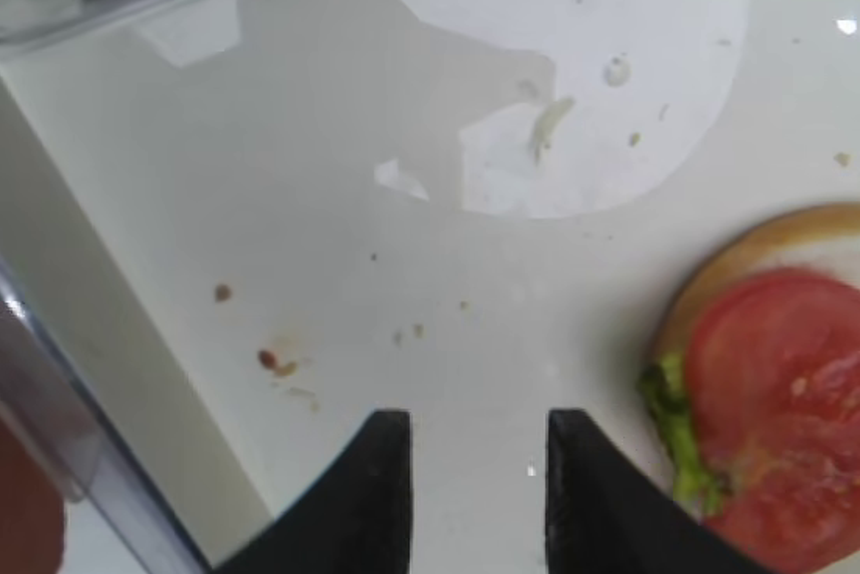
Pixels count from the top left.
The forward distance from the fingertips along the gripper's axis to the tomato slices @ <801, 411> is 56 mm.
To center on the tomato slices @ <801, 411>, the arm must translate right.
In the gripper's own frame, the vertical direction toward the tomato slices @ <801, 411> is down.
